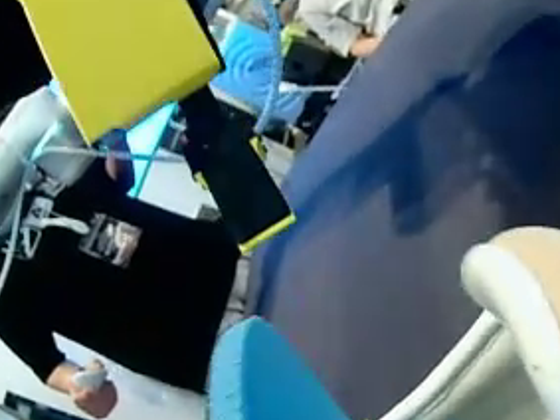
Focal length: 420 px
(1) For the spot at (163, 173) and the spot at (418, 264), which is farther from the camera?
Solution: The spot at (163, 173).
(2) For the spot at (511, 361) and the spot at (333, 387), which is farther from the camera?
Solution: The spot at (333, 387).
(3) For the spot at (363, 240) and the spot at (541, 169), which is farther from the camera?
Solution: The spot at (363, 240).
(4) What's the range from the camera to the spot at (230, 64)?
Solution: About 306.9 cm.
